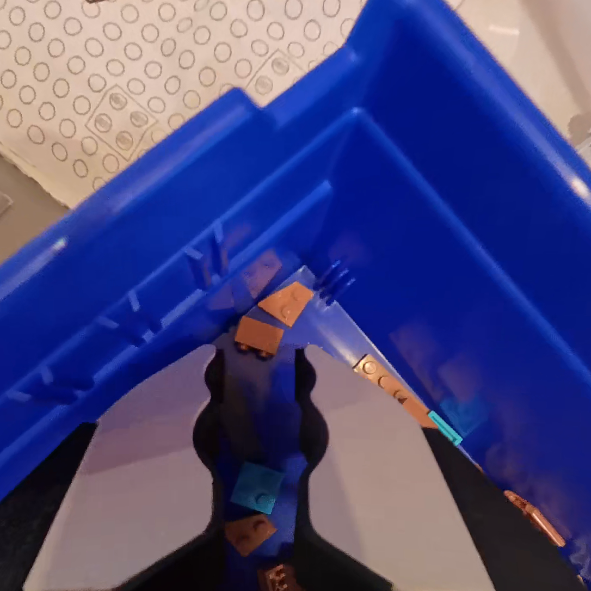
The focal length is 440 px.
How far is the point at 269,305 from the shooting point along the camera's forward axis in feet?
0.552

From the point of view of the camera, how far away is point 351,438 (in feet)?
0.289

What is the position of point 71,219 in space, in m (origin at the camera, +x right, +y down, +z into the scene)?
(-0.034, -0.011, 0.068)

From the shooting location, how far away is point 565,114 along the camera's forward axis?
20.1 centimetres

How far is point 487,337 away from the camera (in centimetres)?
11.9

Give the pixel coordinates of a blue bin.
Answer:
(473,256)

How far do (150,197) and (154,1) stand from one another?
12.8 centimetres

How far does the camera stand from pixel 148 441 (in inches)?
3.25

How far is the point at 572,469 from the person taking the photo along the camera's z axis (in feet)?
0.404

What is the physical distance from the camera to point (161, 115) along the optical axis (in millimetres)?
163

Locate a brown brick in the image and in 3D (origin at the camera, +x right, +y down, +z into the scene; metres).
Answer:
(258, 334), at (-0.014, 0.016, 0.160)

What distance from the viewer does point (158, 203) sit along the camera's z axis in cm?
7.6

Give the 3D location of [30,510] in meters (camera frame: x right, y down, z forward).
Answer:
(-0.045, 0.036, 0.065)
